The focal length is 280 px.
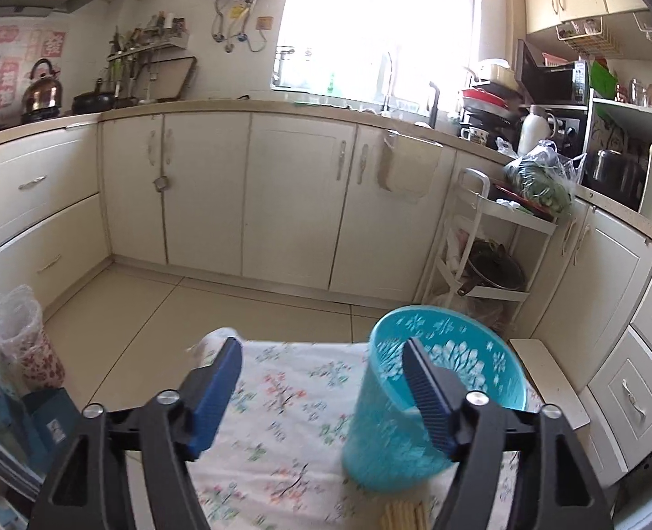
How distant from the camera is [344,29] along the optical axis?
1126 millimetres

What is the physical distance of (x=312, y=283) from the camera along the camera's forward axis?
1.149 m

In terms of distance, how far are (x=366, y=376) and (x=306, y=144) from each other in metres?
0.861

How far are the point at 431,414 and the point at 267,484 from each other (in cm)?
21.9

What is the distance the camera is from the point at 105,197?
968 mm

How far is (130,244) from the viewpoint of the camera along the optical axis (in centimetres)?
108.2

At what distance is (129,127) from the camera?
833 mm

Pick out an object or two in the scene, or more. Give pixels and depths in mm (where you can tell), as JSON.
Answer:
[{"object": "table", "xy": [276, 410], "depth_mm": 282}, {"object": "teal basket", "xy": [444, 361]}]

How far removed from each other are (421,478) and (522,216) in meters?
0.804

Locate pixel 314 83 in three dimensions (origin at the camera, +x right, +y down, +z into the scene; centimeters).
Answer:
(-5.6, -96.6, 126.7)

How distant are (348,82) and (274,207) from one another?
856 mm

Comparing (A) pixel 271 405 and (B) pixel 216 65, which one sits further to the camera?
(B) pixel 216 65

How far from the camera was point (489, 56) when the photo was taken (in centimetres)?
106.3

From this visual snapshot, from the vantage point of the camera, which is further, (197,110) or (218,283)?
(218,283)

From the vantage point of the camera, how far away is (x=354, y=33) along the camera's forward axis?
44.66 inches

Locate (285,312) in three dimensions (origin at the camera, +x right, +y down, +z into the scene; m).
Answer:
(-0.161, 0.190, 1.110)

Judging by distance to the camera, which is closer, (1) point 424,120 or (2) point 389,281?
(2) point 389,281

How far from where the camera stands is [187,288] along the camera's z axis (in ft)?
3.689
